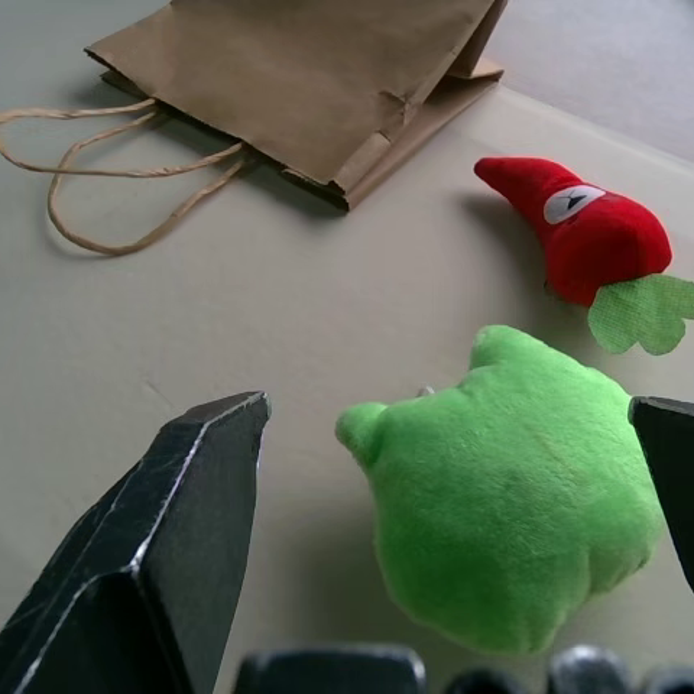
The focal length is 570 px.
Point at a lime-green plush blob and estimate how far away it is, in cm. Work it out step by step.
Pixel: (516, 499)
Edges: (447, 391), (578, 610)
Size in the image = √((578 - 447)² + (610 - 391)²) = 255 px
Real size ≈ 6.1 cm
Depth = focal length · real size / size in the image = 570 · 6.1 / 255 = 13.6 cm
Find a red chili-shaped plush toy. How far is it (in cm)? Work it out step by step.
Pixel: (606, 245)
Edges: (547, 281), (636, 202)
Size in the image = √((636 - 547)² + (281 - 202)²) = 119 px
Real size ≈ 4.1 cm
Depth = focal length · real size / size in the image = 570 · 4.1 / 119 = 19.6 cm
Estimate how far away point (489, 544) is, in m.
0.127
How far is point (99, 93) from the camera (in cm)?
29.7
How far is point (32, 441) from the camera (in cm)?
19.0
